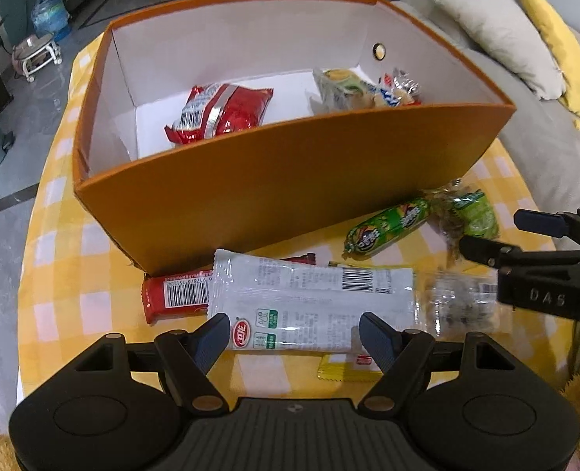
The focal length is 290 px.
the red packet near 222,112 z distance from camera	227 millimetres
the orange box near 293,191 z distance from camera	161 millimetres
the yellow packet near 344,369 z distance from camera	174 millimetres
the green sausage near 387,226 z distance from camera	207 millimetres
the long white packet near 312,300 z distance from camera	173 millimetres
the yellow-green packet near 344,87 z distance from camera	205 millimetres
camera range to the red bar near 172,300	174 millimetres
lens-to-yellow checked cloth near 54,238 distance	192 millimetres
